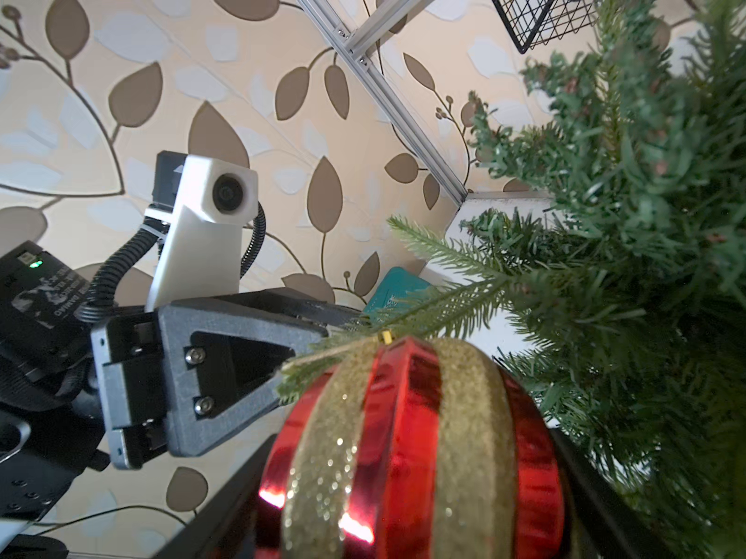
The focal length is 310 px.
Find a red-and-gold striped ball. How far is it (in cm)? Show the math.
Position in the image: (412, 446)
Edge pixels: (272, 448), (552, 448)
Apparent size = 552 − 272 = 280 px
True size ≈ 6.2 cm
Depth = focal length × true size / apparent size = 310 × 6.2 / 280 = 6.9 cm
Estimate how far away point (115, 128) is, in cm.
50.4
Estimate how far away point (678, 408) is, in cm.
13.2
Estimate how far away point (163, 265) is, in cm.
17.1
